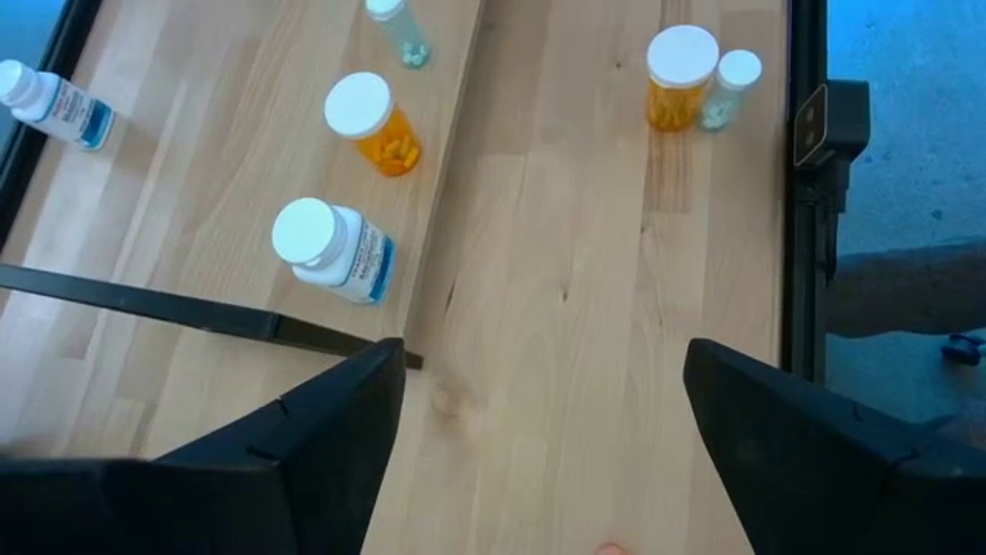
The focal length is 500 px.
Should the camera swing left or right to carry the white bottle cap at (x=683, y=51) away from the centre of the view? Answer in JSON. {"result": "left"}
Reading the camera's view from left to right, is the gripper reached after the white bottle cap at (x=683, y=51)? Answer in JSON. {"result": "no"}
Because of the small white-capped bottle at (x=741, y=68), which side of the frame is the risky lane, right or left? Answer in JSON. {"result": "right"}
